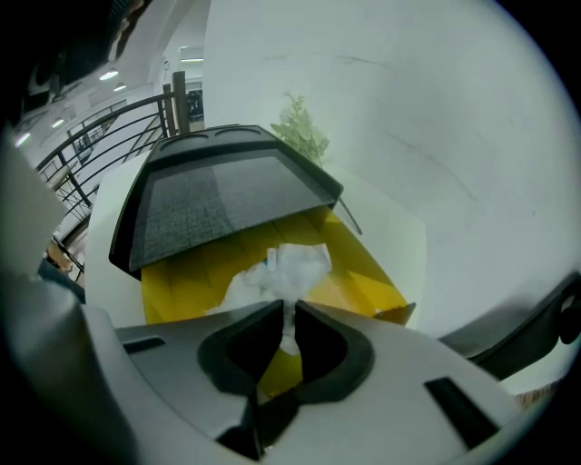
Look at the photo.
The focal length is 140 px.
Query: Estimate depth: the lid at x=218, y=200.
Result: 121mm.
Query: Could you estimate how far point x=363, y=217 is from the camera?
Result: 239mm.
Query: How far would I have to move to get from the lid at x=218, y=200 to the white wad at x=288, y=268 in a straight line?
Result: 92mm.
Query: Measure the straight-line distance from point x=302, y=195 to point x=293, y=193.
Result: 10mm.
Query: Tell me the distance from the viewpoint to the white wad at x=288, y=268.
Result: 117mm.
Query: Point x=295, y=110 — depth?
Result: 231mm.
Query: What's the range from the camera to point x=302, y=195?
Result: 145mm.
Query: Need the camera-distance difference: point x=353, y=226 minus point x=293, y=193.
Result: 72mm.
